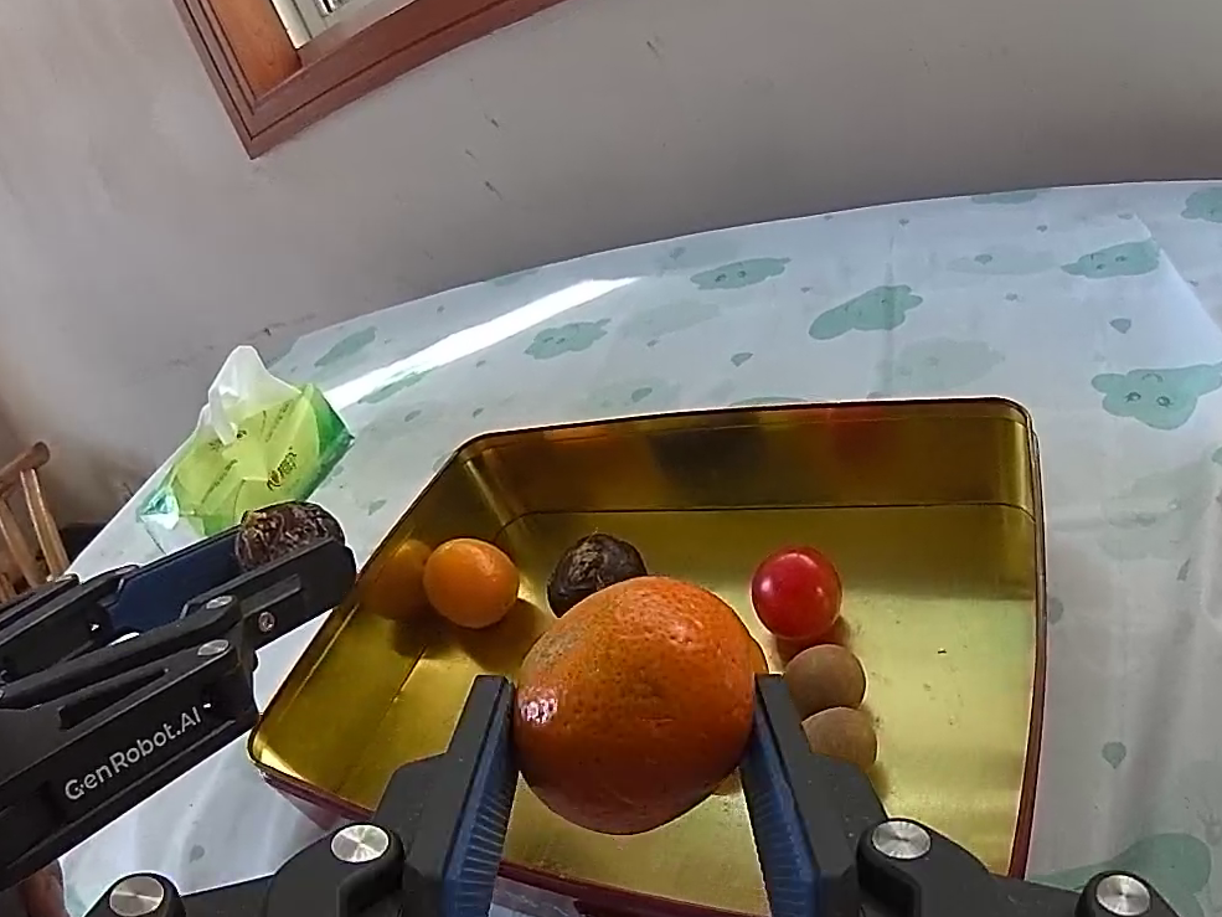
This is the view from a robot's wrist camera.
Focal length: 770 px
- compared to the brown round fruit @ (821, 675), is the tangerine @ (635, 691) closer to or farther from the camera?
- closer
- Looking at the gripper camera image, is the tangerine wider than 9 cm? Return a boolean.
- false
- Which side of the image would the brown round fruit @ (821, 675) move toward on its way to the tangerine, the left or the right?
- left
